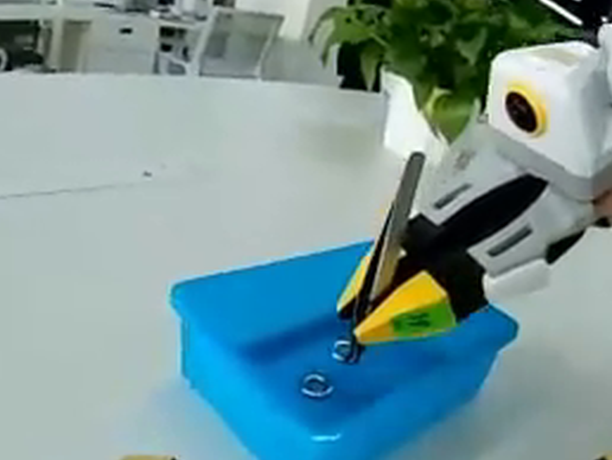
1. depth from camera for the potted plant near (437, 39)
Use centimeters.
Around 66.6 centimeters.
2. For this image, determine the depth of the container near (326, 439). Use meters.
Estimated at 0.176 meters.
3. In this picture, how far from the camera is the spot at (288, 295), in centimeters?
Roughly 30.3 centimeters.
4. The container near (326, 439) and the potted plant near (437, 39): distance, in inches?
Around 24.8 inches.
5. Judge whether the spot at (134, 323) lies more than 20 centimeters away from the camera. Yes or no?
Yes
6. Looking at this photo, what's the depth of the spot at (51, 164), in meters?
Approximately 0.490 meters.
